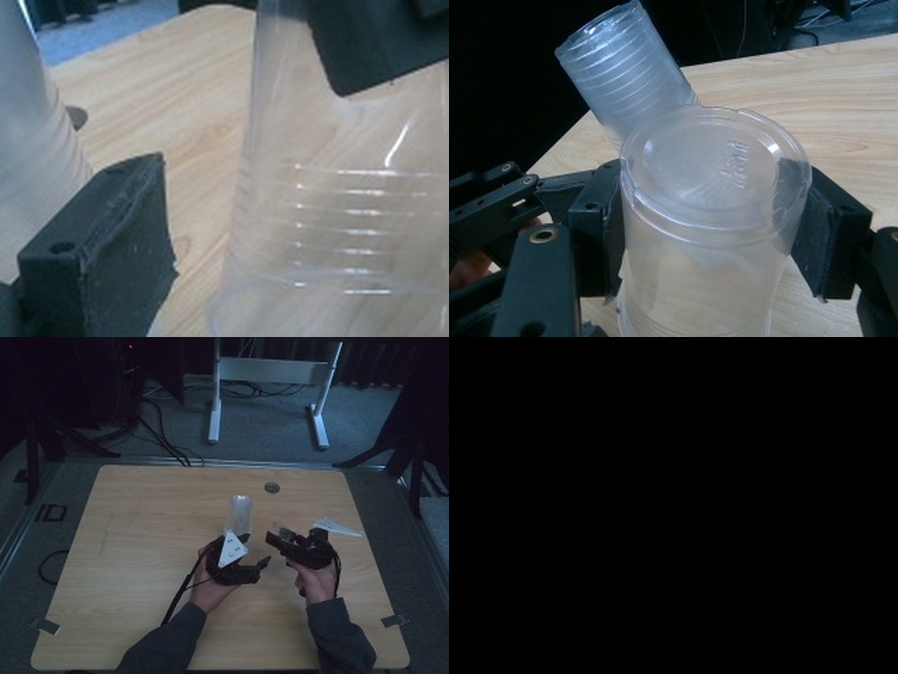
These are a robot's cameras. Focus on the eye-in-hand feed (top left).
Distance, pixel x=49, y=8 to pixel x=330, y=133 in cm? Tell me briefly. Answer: It's about 242.5 cm.
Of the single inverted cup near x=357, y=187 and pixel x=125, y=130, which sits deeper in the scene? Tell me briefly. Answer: Farther: pixel x=125, y=130
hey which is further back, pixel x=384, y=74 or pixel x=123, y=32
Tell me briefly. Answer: That would be pixel x=123, y=32.
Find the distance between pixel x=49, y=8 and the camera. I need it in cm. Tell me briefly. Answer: 230.5 cm from the camera.
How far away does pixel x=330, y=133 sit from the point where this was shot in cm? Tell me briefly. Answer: About 8.9 cm.
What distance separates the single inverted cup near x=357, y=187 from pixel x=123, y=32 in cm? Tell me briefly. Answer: About 222.2 cm apart.
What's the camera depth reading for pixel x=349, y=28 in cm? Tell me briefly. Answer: Roughly 7.7 cm.
